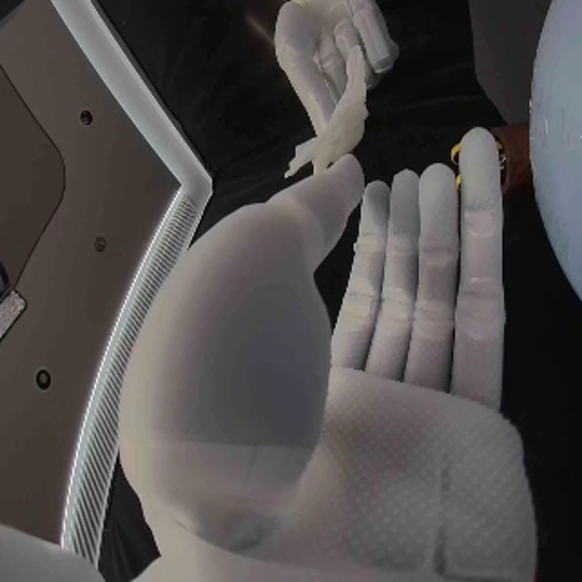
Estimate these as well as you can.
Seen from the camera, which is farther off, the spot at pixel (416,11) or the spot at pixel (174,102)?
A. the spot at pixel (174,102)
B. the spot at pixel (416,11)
A
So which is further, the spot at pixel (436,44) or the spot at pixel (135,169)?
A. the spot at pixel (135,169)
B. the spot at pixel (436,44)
A
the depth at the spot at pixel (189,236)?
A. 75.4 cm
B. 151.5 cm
B
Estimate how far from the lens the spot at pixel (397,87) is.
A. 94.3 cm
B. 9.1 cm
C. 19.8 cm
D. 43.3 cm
A
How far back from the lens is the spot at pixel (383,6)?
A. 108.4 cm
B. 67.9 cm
B
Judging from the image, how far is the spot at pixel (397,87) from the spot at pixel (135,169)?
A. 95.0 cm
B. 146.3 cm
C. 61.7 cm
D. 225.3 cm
B
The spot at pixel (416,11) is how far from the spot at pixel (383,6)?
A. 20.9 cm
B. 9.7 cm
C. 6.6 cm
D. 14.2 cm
D
